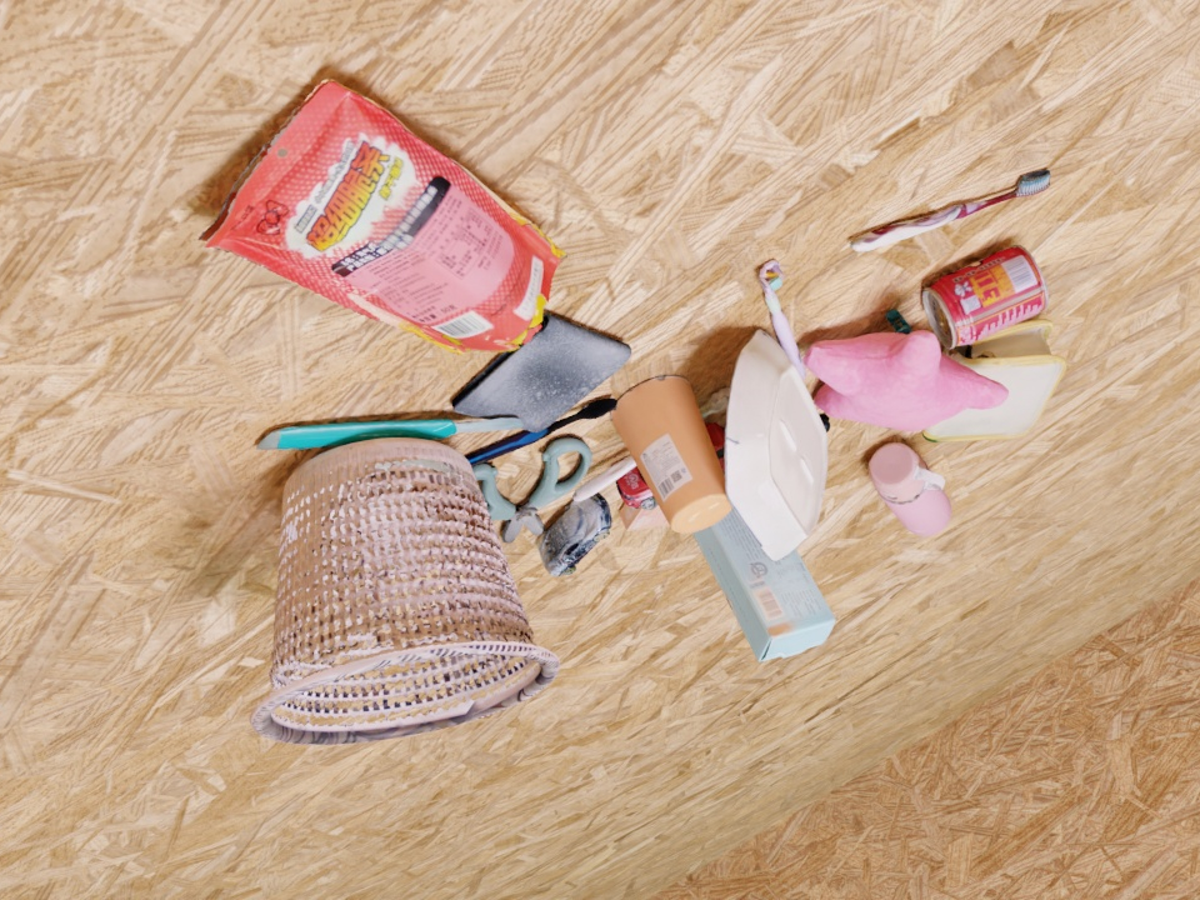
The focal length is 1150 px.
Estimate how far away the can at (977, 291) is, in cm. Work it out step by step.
Edge pixels: (929, 323), (1040, 273)
Physical span parallel to the image plane ~ 11.1 cm
Span in the image = sqrt((1040 - 929)**2 + (323 - 273)**2) = 122 px
Depth = focal length * physical span / span in the image = 1150 * 11.1 / 122 = 104.6 cm
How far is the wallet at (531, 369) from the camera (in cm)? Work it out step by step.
Edge pixels: (453, 409), (629, 346)
Physical span parallel to the image plane ~ 14.8 cm
Span in the image = sqrt((629 - 453)**2 + (409 - 346)**2) = 187 px
Depth = focal length * physical span / span in the image = 1150 * 14.8 / 187 = 91.0 cm
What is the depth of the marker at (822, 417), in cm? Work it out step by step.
Edge pixels: (722, 423), (830, 424)
Physical span parallel to the image plane ~ 10.8 cm
Span in the image = sqrt((830 - 722)**2 + (424 - 423)**2) = 108 px
Depth = focal length * physical span / span in the image = 1150 * 10.8 / 108 = 115.0 cm
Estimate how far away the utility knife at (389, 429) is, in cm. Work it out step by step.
Edge pixels: (261, 439), (522, 421)
Physical span parallel to the image plane ~ 20.4 cm
Span in the image = sqrt((522 - 261)**2 + (439 - 421)**2) = 262 px
Depth = focal length * physical span / span in the image = 1150 * 20.4 / 262 = 89.5 cm
